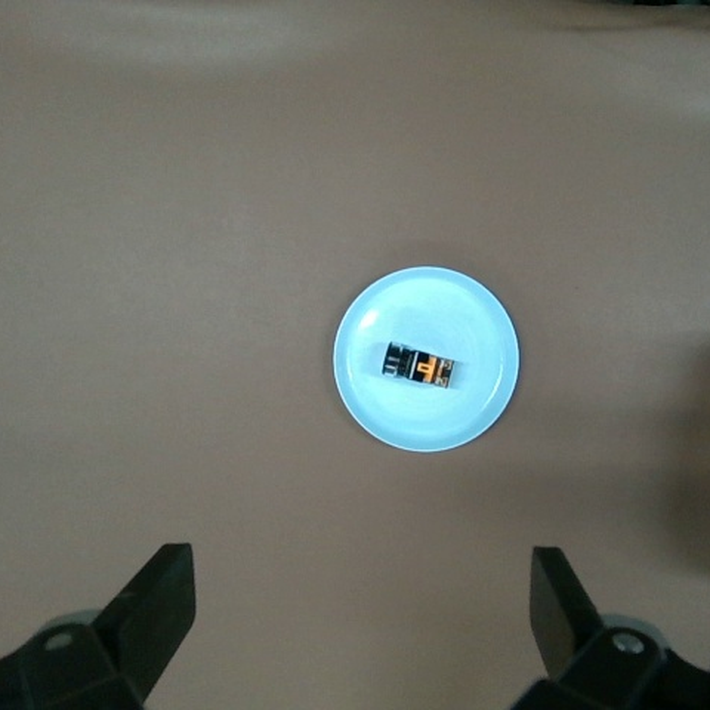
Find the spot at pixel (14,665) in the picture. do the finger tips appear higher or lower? higher
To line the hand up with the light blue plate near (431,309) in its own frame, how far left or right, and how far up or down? right by 1.7 inches, up by 3.0 inches
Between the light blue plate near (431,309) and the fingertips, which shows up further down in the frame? the fingertips
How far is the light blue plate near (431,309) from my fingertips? roughly 17.4 inches
